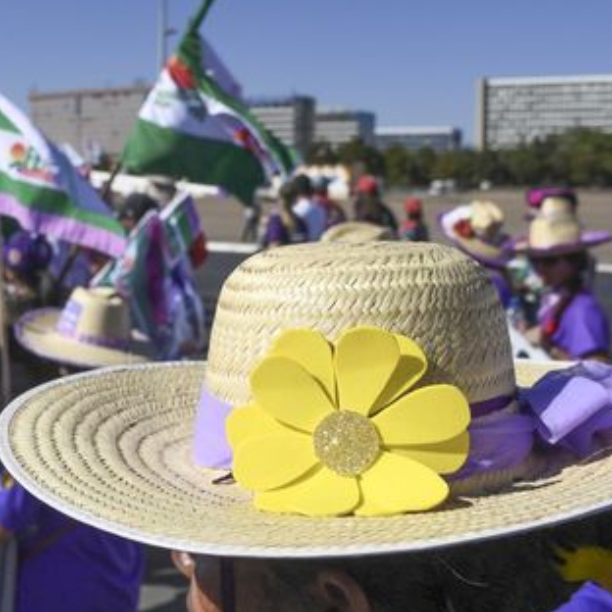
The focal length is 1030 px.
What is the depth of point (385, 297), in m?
1.25
